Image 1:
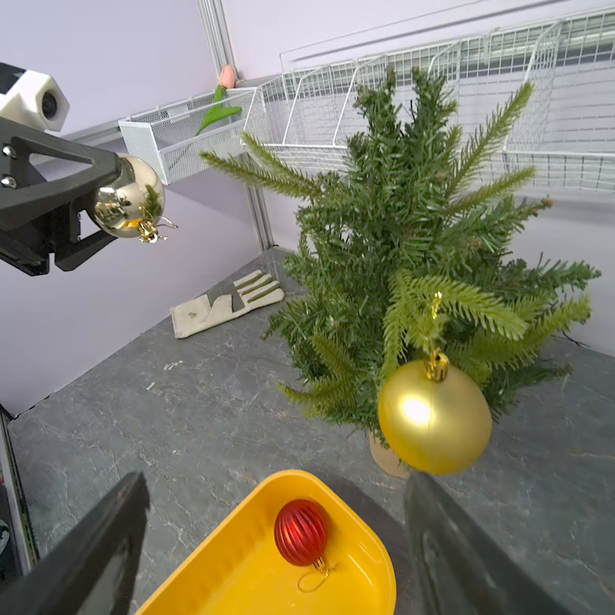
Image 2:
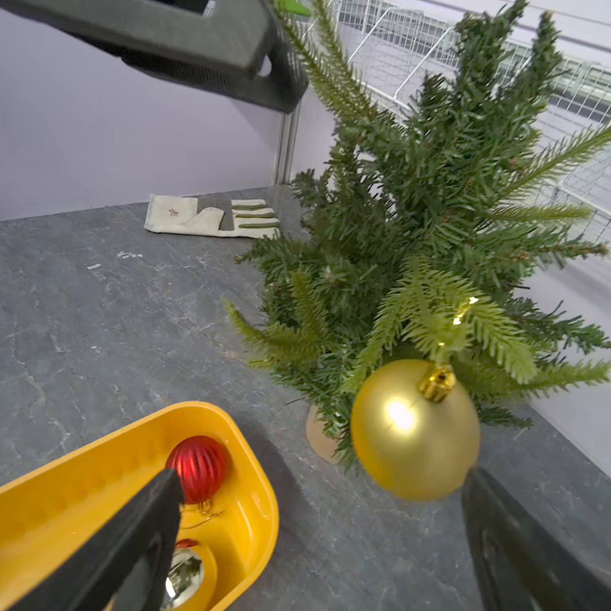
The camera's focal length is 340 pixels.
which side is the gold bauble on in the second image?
right
